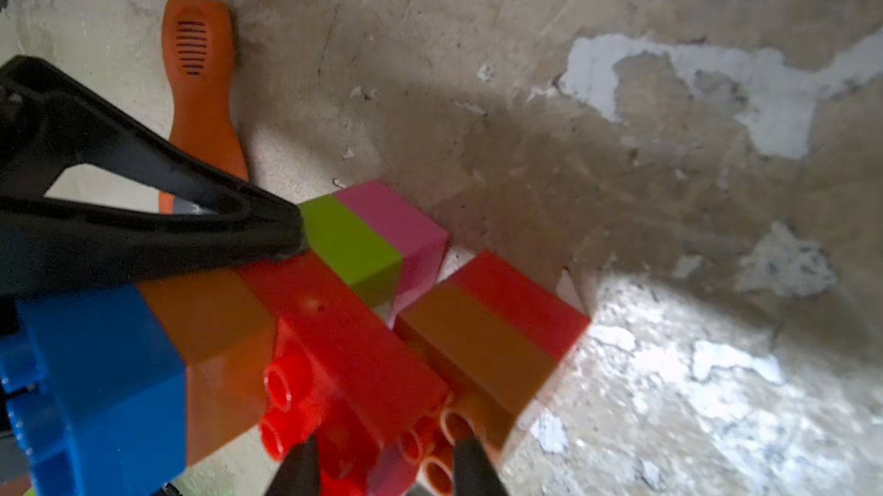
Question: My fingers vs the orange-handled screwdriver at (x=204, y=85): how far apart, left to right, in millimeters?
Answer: left: 66 mm

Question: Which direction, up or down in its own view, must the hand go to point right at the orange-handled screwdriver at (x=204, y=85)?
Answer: up

